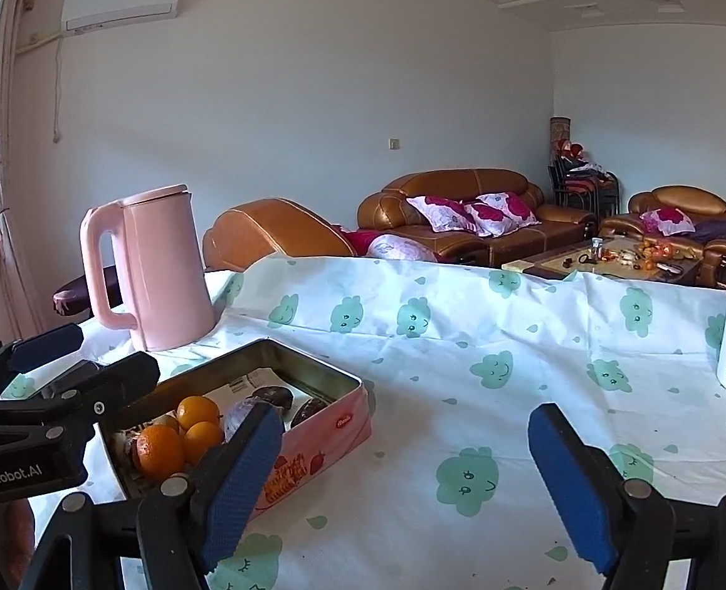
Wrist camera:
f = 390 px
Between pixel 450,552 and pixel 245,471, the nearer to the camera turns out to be pixel 245,471.
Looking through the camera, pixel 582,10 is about 2.84 metres away.
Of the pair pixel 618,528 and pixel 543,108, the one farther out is pixel 543,108.
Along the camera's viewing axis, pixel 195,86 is 2.09 metres out.
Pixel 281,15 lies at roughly 2.22 metres from the camera.
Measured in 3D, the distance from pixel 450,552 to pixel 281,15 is 3.06 metres.
